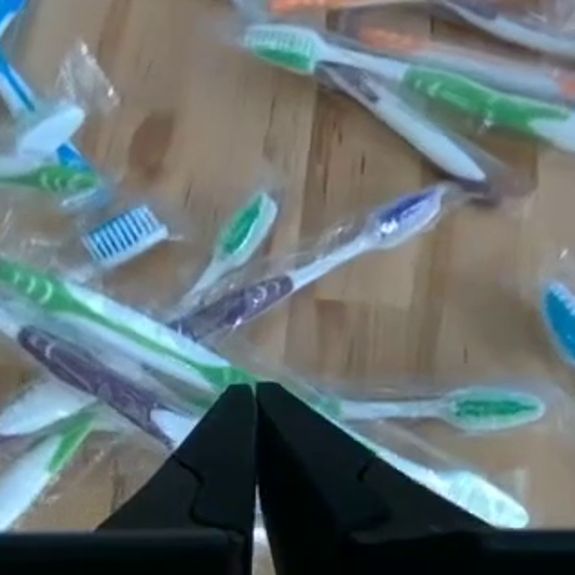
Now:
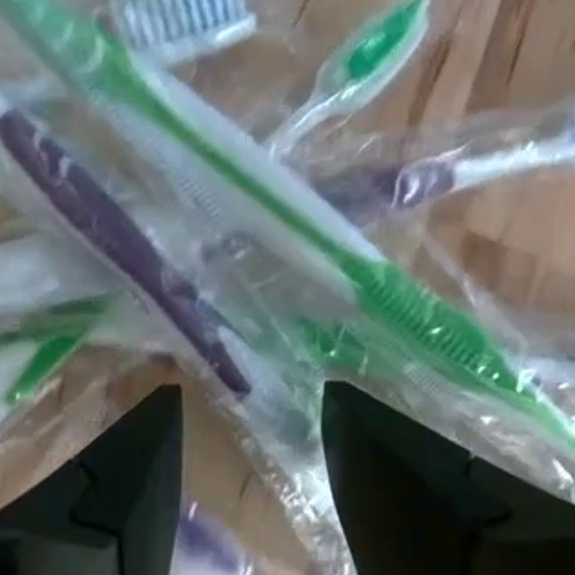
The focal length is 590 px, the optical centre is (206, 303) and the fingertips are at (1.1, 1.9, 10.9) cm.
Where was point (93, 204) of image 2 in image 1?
[69, 364]
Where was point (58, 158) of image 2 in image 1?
[45, 347]
